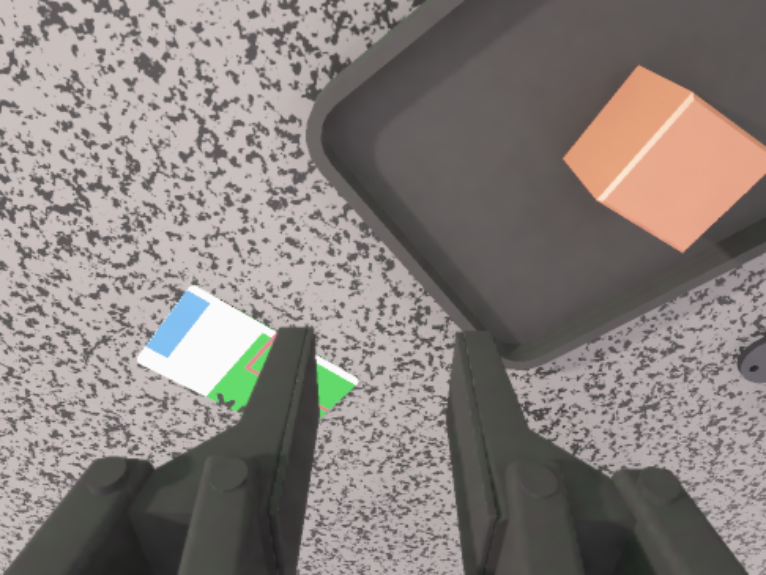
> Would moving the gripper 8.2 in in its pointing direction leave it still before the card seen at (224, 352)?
No.
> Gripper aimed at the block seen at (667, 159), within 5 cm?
No.
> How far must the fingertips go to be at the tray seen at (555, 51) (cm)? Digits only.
11.7
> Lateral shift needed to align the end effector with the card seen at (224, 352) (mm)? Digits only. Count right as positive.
-71
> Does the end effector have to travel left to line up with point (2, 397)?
Yes.
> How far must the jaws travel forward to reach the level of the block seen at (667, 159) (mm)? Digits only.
61
